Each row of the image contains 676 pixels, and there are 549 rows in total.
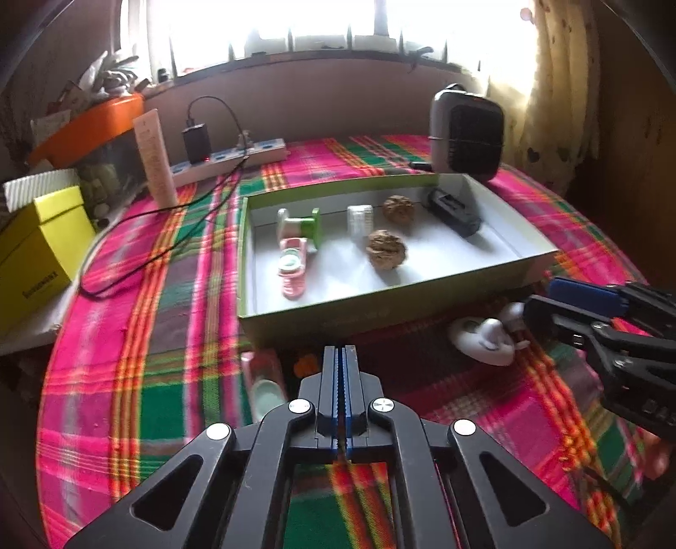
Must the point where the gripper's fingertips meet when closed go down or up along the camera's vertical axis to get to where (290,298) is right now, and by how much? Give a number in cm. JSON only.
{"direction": "up", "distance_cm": 2.7}

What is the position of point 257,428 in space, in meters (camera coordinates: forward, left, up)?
(0.070, 0.025, -0.044)

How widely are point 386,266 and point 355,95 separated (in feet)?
1.787

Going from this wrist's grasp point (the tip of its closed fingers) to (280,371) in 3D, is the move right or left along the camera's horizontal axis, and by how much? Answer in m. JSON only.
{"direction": "left", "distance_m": 0.028}

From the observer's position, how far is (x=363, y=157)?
396mm

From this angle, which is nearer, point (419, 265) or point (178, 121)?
point (419, 265)

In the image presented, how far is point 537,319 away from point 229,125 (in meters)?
0.640

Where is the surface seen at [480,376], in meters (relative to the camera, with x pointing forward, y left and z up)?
(0.132, -0.084, -0.053)

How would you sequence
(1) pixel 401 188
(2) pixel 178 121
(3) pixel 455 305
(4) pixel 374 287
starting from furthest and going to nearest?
(2) pixel 178 121 → (1) pixel 401 188 → (4) pixel 374 287 → (3) pixel 455 305

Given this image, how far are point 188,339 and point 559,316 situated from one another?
0.221 metres

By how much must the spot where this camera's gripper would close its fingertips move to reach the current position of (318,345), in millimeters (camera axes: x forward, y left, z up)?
(21, 11, 0)

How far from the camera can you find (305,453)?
6.5 cm

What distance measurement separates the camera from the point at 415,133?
59.2 cm

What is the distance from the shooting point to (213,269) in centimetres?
20.6

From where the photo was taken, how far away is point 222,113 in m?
0.452

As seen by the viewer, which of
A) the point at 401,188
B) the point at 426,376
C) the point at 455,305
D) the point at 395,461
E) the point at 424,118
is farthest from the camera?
the point at 424,118

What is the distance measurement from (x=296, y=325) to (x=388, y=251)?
0.269 feet

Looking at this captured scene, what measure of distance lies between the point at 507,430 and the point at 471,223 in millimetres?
178

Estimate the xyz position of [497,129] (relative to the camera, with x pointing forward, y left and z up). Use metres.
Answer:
(0.264, -0.222, 0.220)

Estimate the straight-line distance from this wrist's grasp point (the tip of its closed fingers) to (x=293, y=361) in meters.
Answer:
0.031

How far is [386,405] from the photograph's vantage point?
7.8 centimetres

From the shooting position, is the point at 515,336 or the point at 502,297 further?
the point at 502,297

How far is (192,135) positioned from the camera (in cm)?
33.4

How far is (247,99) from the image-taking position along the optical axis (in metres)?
0.448

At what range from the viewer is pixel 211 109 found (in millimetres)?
436

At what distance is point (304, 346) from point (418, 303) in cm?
7.1

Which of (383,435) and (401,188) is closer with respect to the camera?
(383,435)
